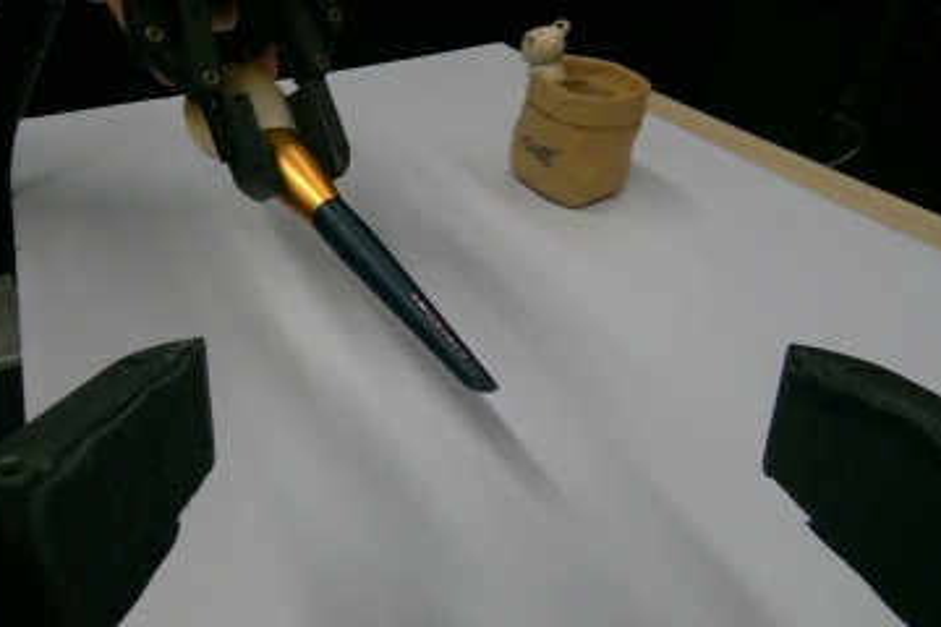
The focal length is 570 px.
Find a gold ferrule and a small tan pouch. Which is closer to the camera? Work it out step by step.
Gold ferrule: at (309, 189), depth ≈ 22.8 cm
Small tan pouch: at (584, 111), depth ≈ 34.5 cm
Compare the depths: 22.8 < 34.5
Closer to the camera: gold ferrule
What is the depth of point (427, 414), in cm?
25.6
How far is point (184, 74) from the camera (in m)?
0.21
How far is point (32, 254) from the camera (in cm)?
34.4
